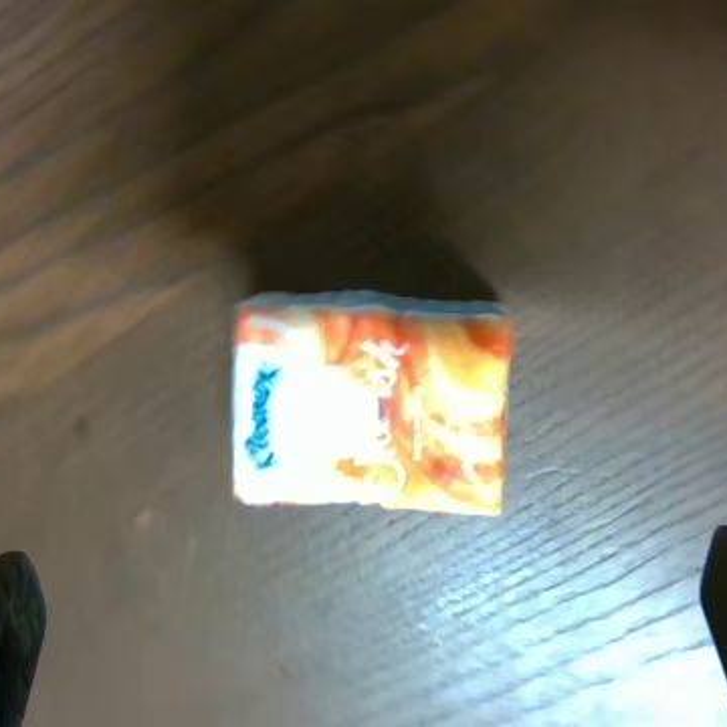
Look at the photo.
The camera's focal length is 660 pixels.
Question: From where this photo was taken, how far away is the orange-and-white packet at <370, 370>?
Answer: 16.3 centimetres.

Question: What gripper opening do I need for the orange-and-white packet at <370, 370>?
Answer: 6.8 centimetres.

